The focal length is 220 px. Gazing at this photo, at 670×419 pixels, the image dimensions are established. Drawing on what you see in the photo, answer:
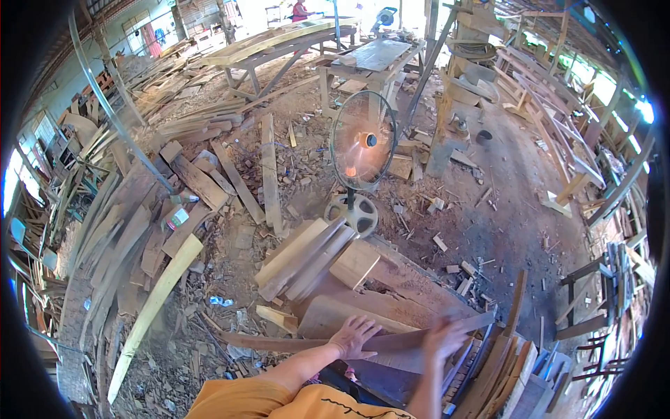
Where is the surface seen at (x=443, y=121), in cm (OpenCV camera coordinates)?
(71.0, -58.4, 119.7)

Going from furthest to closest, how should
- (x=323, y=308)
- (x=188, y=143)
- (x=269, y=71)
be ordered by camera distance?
(x=269, y=71) > (x=188, y=143) > (x=323, y=308)

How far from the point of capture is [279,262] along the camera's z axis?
71.3 cm

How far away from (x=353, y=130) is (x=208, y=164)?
1651 millimetres

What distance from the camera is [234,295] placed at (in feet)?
4.40

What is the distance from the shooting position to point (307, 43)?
7.309 feet

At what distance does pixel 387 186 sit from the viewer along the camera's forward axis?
1.69 m

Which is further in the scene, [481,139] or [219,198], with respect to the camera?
[481,139]

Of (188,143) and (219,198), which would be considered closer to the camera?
(219,198)

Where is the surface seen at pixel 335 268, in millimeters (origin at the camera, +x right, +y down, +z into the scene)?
(1, 193, 700)

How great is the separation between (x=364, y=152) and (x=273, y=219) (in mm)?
949

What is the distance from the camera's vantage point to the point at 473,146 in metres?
1.93

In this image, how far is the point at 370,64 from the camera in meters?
1.44

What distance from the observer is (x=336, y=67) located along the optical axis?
147.3 centimetres

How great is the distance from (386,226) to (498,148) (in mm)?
1800

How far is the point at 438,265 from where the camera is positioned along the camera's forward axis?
134.8 cm

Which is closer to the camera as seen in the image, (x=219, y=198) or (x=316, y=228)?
(x=316, y=228)

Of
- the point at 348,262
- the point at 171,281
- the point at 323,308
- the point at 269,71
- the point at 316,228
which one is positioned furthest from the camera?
the point at 269,71

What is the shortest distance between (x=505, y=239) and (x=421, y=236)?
0.79m

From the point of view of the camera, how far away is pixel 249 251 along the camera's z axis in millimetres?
1513

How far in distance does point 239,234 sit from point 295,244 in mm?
1044

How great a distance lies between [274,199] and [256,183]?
0.35 metres

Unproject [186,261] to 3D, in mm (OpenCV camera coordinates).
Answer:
(-1200, 412, 1397)
